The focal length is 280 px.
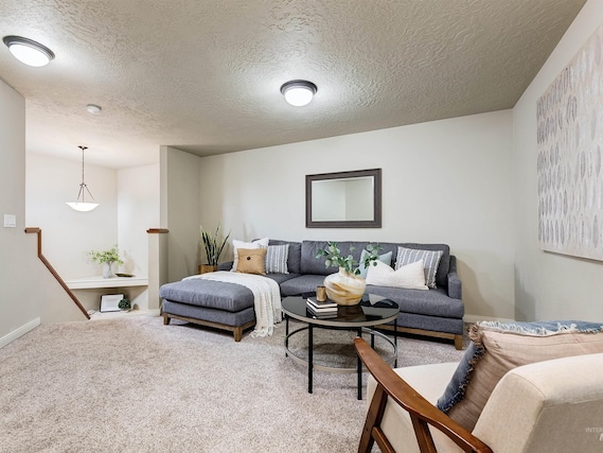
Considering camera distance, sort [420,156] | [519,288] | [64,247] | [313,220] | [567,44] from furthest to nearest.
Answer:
[64,247], [313,220], [420,156], [519,288], [567,44]

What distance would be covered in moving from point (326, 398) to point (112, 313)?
5336 mm

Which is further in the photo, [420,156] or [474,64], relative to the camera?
[420,156]

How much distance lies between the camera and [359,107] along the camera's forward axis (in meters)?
3.04

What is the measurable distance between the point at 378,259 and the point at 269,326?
1.41 metres

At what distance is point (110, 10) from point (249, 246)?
282 cm

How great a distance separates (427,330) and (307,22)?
2619 millimetres

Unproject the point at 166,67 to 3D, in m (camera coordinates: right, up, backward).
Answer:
(-1.08, 1.27, -2.25)

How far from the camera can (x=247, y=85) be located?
8.35 feet

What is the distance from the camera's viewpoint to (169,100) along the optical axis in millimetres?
2802

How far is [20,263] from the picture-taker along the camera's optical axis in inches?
111

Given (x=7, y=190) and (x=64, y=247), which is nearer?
(x=7, y=190)

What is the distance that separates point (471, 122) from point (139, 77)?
11.3ft

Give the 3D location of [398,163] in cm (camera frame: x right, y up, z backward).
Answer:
(124, 80, -363)

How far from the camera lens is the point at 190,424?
5.12 ft

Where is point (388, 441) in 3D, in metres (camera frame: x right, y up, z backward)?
(0.33, -0.81, -1.07)

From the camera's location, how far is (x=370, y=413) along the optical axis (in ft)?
3.84

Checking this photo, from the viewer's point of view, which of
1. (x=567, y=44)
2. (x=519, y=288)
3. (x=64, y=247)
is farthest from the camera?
(x=64, y=247)

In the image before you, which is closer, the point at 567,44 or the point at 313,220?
the point at 567,44

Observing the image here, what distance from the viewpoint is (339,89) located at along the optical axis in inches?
104

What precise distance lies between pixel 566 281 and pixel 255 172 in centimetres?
386

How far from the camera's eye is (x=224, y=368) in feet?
7.21

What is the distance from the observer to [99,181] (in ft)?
18.8
